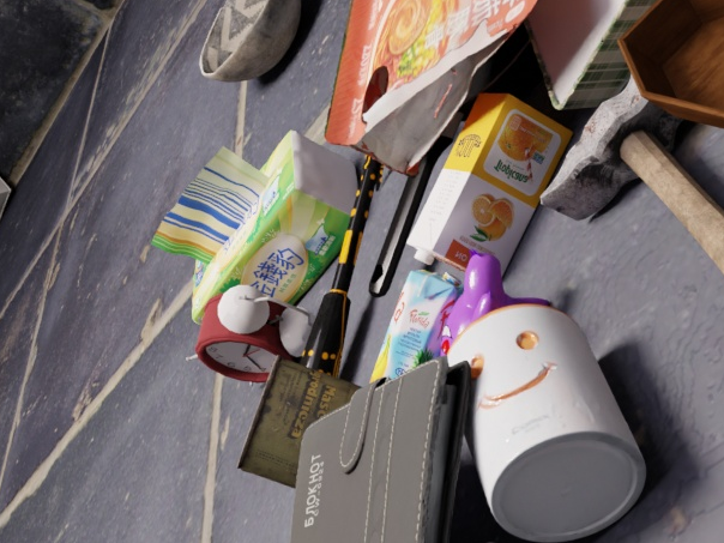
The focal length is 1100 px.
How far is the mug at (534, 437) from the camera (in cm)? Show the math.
Endpoints: (486, 313), (591, 535)
Physical size ~ 13.2 cm
Apparent size = sqrt((591 - 486)**2 + (535 - 313)**2) = 246 px
Distance from the camera = focal length * physical size / apparent size = 1100 * 13.2 / 246 = 59.0 cm
